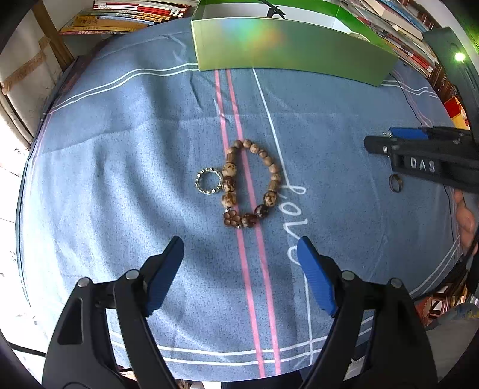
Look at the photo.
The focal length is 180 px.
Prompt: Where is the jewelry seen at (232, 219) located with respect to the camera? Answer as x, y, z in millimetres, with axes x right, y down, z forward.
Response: (-5, 21, 134)

